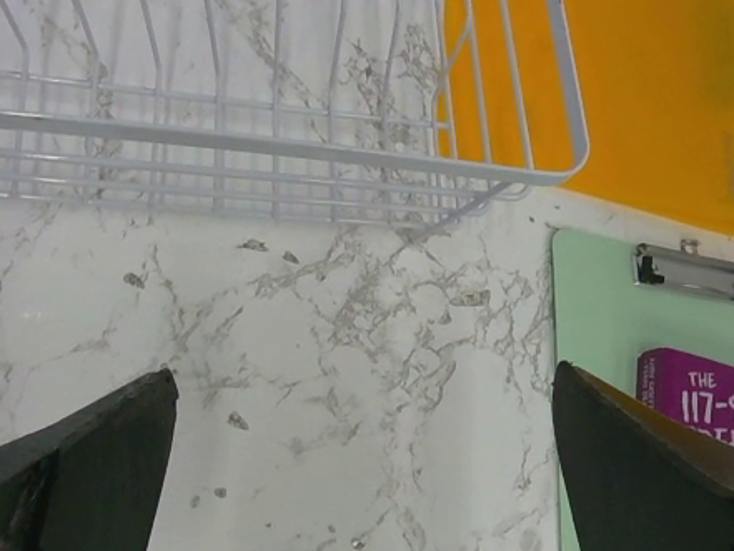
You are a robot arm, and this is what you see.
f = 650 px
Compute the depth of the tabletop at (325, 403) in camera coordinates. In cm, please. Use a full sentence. Measured from the camera, the tabletop at (325, 403) is 32.6 centimeters away.
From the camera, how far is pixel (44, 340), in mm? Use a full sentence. In this image, the depth of pixel (44, 340) is roughly 296 millimeters.
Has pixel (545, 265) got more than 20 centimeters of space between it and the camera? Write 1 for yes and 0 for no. 1
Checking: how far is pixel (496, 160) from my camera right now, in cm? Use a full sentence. The z-distance from the camera to pixel (496, 160) is 41.0 centimeters.
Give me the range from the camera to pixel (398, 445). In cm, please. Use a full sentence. The range from the camera to pixel (398, 445) is 33.1 centimeters.
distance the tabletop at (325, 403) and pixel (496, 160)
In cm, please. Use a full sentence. The straight-line distance between the tabletop at (325, 403) and pixel (496, 160) is 18.9 centimeters.
